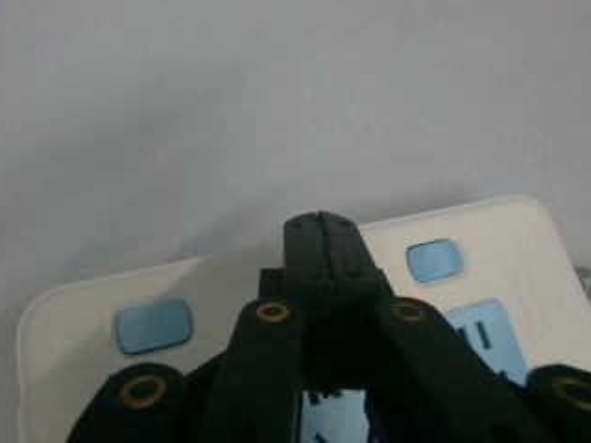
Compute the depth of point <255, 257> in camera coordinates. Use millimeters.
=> 118 millimeters
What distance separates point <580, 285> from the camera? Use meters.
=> 0.139 meters
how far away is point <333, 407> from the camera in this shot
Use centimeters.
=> 8.7 centimeters
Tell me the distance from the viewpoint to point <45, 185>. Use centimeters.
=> 13.8 centimeters
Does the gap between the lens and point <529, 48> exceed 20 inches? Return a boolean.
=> False
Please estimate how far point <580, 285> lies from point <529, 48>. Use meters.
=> 0.135 meters
